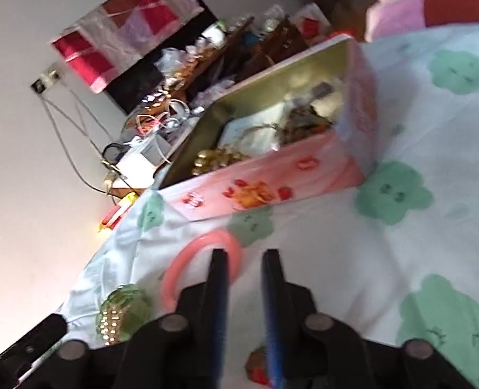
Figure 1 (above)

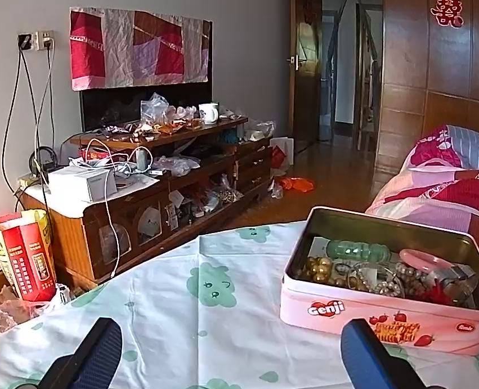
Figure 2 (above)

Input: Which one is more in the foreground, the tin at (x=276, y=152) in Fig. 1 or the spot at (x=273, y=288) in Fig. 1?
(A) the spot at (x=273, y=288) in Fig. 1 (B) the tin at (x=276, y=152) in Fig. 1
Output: A
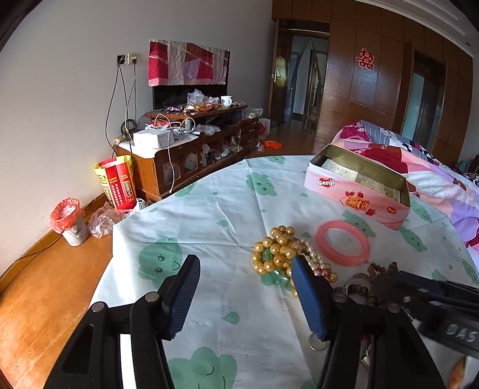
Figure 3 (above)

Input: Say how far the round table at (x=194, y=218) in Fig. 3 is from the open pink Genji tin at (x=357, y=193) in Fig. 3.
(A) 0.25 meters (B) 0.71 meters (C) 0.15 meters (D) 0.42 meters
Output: A
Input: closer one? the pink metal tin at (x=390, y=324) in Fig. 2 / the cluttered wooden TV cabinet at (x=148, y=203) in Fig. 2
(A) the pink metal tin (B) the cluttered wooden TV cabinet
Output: A
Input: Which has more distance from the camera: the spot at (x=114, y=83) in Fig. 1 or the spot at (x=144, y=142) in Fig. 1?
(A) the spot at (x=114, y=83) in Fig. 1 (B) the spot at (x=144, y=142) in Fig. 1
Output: A
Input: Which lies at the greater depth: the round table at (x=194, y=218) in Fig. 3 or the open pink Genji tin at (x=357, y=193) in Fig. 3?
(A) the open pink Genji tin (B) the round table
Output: A
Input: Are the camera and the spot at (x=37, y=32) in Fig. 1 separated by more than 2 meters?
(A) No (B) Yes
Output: A
